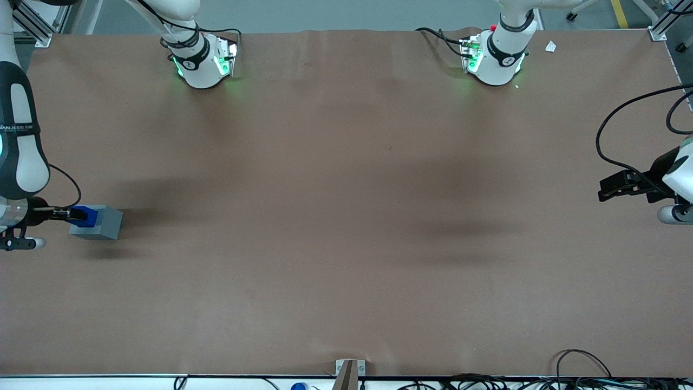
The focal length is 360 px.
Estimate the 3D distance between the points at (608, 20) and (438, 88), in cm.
201.2
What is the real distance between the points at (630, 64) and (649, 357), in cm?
99.6
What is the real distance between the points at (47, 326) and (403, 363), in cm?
100.6
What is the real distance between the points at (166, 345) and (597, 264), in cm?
125.8
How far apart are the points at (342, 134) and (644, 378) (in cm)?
108.9
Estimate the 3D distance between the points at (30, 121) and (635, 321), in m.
1.529
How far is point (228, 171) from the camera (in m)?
1.179
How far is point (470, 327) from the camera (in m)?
0.993
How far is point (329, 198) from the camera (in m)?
1.139
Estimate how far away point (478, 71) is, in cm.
126.4
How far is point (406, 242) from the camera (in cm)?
108.5
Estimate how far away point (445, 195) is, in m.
1.132
